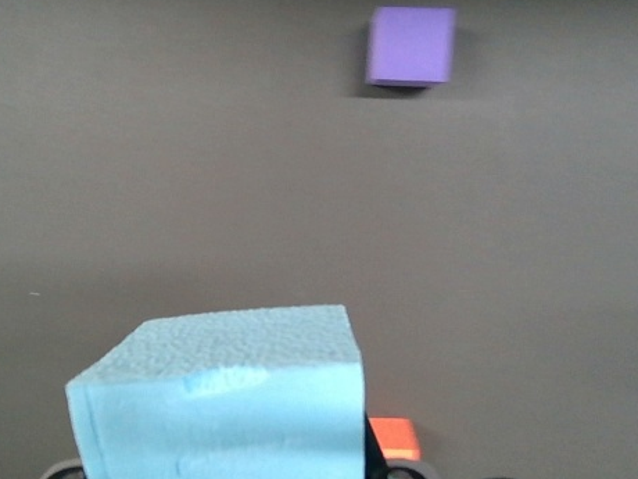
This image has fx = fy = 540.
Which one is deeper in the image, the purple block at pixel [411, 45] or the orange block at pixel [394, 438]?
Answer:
orange block
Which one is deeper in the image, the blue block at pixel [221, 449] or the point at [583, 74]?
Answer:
point at [583, 74]
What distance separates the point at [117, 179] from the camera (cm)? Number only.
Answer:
55
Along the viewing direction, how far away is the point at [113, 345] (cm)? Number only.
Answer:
58
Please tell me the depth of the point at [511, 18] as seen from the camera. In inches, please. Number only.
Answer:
21
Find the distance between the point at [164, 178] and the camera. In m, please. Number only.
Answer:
0.55
